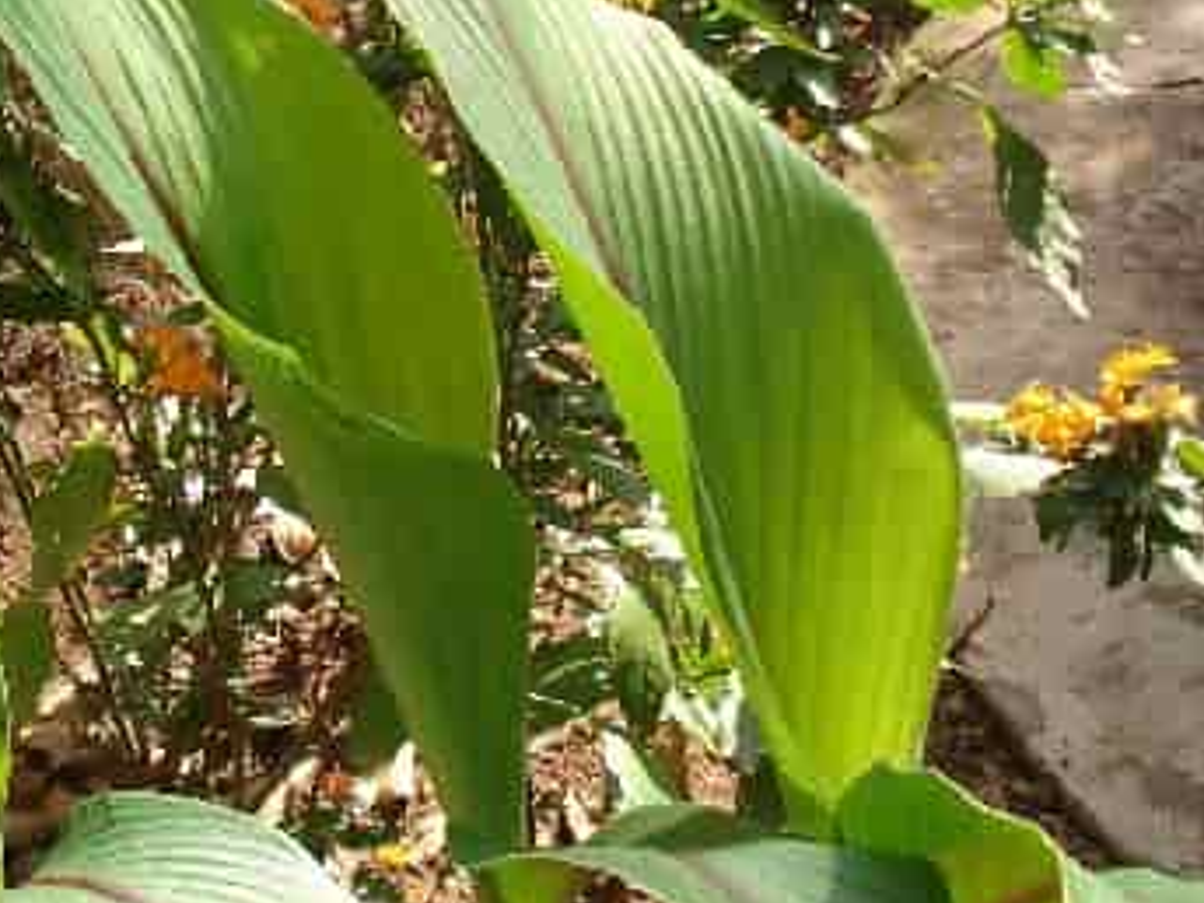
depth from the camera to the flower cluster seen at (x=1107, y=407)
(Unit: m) 1.152 m
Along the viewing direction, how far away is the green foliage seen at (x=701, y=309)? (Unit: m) 0.928 m
